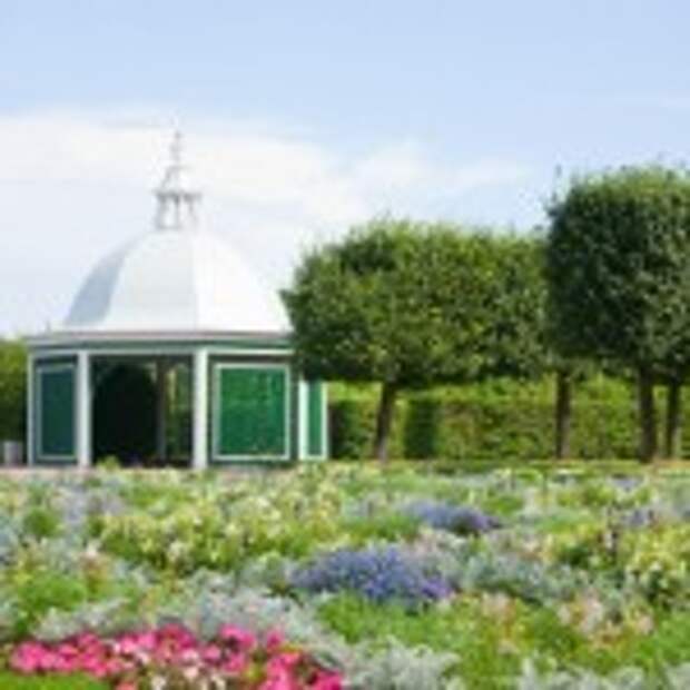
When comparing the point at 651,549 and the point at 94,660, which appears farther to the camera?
the point at 651,549

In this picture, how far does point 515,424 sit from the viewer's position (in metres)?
61.0

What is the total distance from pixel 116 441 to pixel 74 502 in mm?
38356

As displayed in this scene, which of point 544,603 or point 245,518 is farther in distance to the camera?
point 245,518

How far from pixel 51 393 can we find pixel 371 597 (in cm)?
4586

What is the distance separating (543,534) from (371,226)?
4050 centimetres

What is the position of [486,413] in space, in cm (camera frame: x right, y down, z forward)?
(403, 195, 6059)

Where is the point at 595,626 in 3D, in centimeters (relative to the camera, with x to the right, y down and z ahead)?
(128, 144, 1089)

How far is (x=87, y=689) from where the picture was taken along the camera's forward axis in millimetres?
9516

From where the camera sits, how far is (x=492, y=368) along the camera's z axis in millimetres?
54531

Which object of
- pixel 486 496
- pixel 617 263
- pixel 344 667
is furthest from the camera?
pixel 617 263

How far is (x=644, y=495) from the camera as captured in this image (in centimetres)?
1852

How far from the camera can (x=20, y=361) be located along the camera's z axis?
64250mm

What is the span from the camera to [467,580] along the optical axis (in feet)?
41.8

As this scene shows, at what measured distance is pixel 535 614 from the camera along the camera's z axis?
1156 centimetres

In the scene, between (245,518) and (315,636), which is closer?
(315,636)

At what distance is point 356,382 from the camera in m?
54.3

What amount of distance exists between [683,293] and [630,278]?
123 cm

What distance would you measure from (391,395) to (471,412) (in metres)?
6.23

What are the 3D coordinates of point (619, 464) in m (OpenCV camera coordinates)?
(5.65, 2.46, 43.91)

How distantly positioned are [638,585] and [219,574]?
281 cm

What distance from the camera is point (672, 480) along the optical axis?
81.7 ft

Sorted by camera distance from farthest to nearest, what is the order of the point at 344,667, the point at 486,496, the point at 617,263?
the point at 617,263 → the point at 486,496 → the point at 344,667
